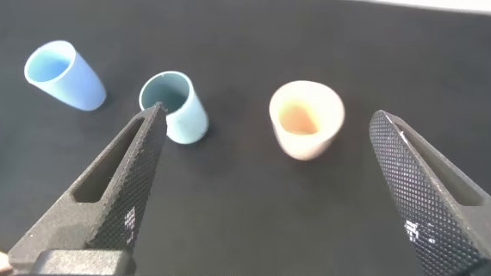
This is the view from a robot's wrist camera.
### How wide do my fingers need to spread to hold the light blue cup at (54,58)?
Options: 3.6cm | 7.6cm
7.6cm

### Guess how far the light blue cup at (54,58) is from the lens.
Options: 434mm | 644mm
434mm

